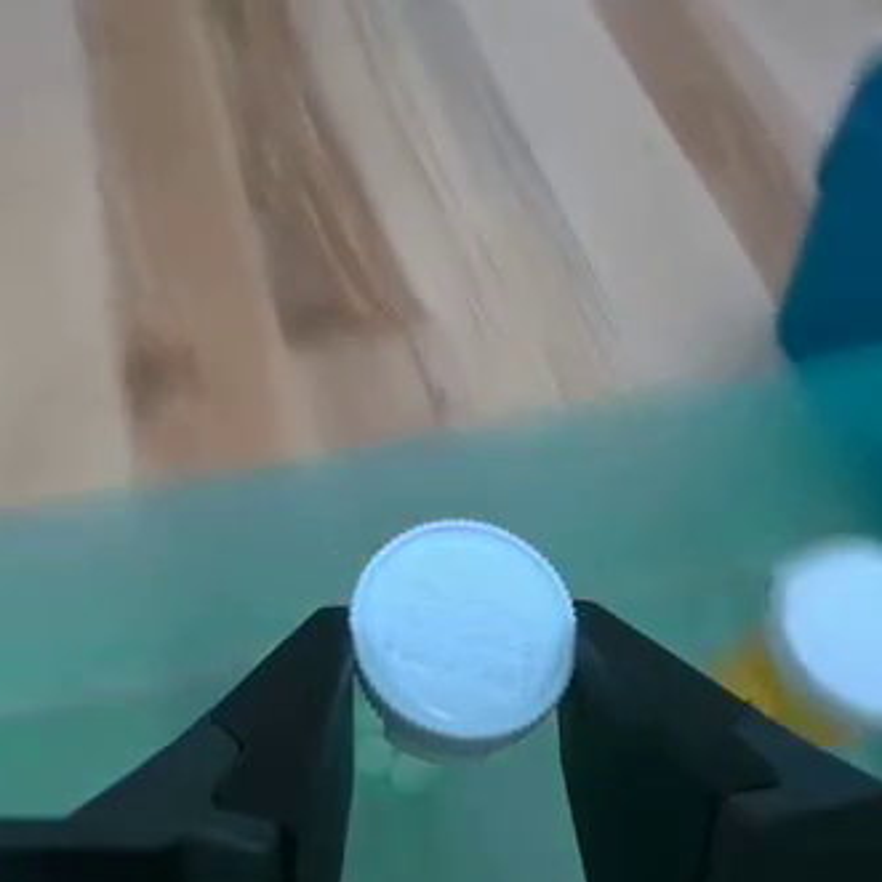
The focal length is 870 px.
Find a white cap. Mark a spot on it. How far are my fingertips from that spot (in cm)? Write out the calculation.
Where the fingertips would meet: pixel (425, 631), depth ≈ 10.9 cm
White cap: pixel (459, 603), depth ≈ 10.4 cm
Ahead = object depth − fingertip depth = 10.4 − 10.9 = -0.5 cm
Right of the fingertips ≈ 0.4 cm
Down from the fingertips ≈ -0.4 cm
Total distance = √(ahead² + right² + down²) = √((-0.5)² + 0.4² + (-0.4)²) = 0.8 cm
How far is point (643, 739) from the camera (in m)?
0.072
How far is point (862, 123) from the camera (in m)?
0.194
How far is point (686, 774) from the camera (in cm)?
6.5
